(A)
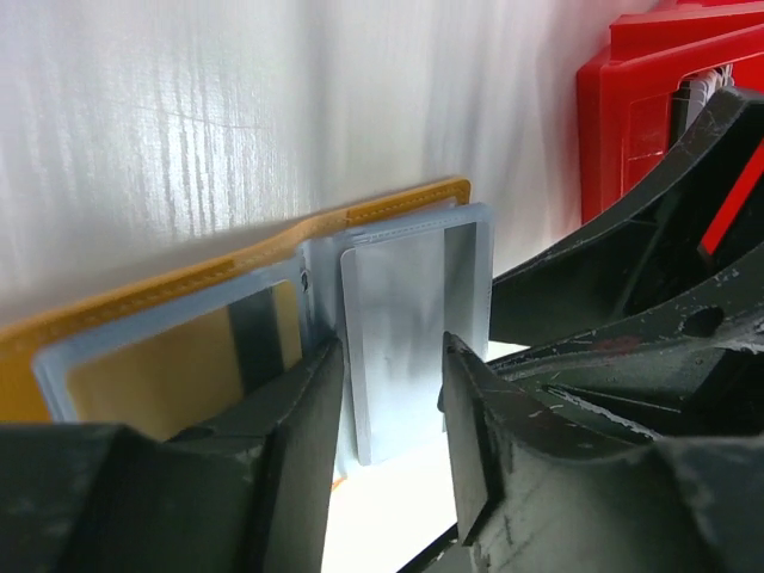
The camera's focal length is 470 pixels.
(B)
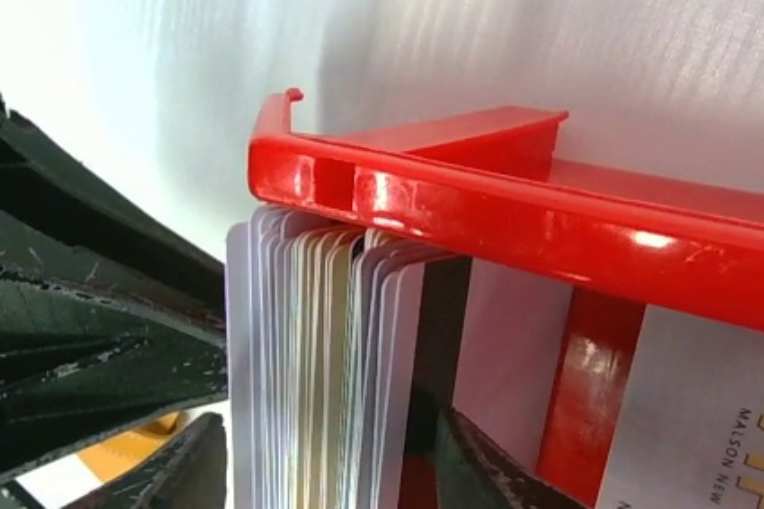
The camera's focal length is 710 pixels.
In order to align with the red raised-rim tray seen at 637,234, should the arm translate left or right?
From the hand's current position, the red raised-rim tray seen at 637,234 is to the right.
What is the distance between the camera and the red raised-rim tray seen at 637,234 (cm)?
The red raised-rim tray seen at 637,234 has a depth from the camera of 8.0 cm.
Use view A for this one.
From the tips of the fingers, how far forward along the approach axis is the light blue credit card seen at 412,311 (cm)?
The fingertips would draw even with the light blue credit card seen at 412,311 after a forward move of 1.6 cm.
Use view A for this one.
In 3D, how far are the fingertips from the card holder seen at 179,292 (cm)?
Straight-line range from the fingertips to the card holder seen at 179,292: 6.6 cm.
